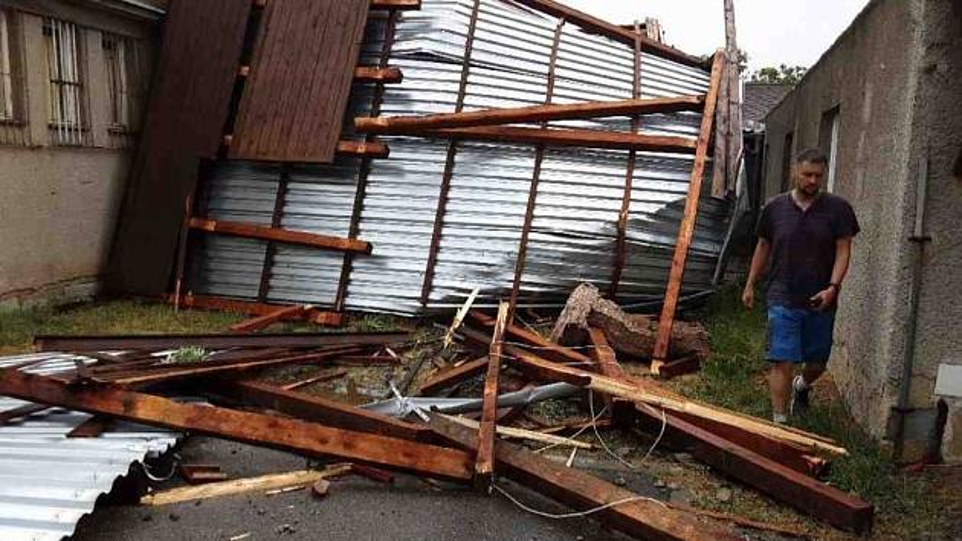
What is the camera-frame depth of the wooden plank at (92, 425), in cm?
455.3
